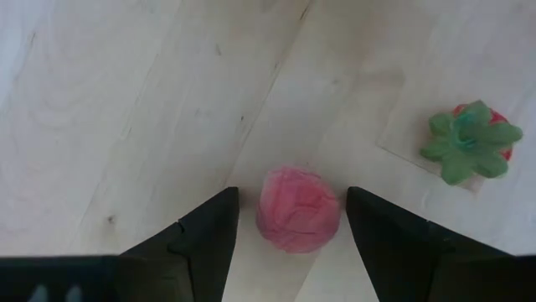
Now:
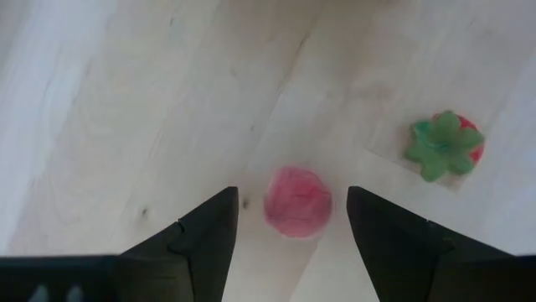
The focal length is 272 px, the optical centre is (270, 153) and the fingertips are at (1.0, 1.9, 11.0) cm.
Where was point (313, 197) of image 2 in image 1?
[316, 206]
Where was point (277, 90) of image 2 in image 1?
[272, 73]
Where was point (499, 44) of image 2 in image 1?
out of view
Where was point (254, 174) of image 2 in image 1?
[243, 177]
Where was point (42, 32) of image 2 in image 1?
out of view
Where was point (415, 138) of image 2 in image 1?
[435, 133]
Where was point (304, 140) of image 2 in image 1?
[302, 134]
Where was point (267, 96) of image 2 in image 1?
[257, 79]
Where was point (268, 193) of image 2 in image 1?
[263, 200]
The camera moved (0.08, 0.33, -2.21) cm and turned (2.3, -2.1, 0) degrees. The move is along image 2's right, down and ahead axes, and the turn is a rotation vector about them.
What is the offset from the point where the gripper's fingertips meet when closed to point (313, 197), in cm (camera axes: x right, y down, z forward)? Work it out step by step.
Same point in image 1: (316, 206)
Lens distortion: small
Without the rotation = (316, 206) rotated by (-2.3, 2.1, 0) degrees = (327, 218)
Parallax in y = 218 - 197 = 21 px
Pixels from centre = 218 - 153 = 65 px
Depth = (focal length * move down - pixels from centre * move ahead) / parallax = (272 * 0.33 - 65 * (-2.21)) / 21 = (89.76 - (-143.65)) / 21 = 233.41 / 21 = 11.1 cm
Right of the camera = (x - centre x) * depth / focal length = (313 - 270) * 11.1 / 272 = 1.8 cm
Down from the camera = (y - centre y) * depth / focal length = (197 - 153) * 11.1 / 272 = 1.8 cm
Offset = (right, down, depth) - fingertips = (1.8, 1.8, 11.1) - (1.0, 1.9, 11.0) = (0.8, -0.1, 0.1) cm
Between the fingers? yes
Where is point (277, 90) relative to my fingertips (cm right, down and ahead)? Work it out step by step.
Same point in image 1: (272, 73)
Lens distortion: small
Without the rotation = (272, 73) rotated by (-2.3, 2.1, 0) degrees = (282, 85)
Parallax in x = 282 - 277 = 5 px, too small to triangulate
Estimated depth: about 13.0 cm
Right of the camera = (x - centre x) * depth / focal length = (277 - 270) * 13.0 / 272 = 0.3 cm
Down from the camera = (y - centre y) * depth / focal length = (90 - 153) * 13.0 / 272 = -3.0 cm
Offset = (right, down, depth) - fingertips = (0.3, -3.0, 13.0) - (1.0, 1.9, 11.0) = (-0.7, -4.9, 2.0) cm
Between the fingers? no
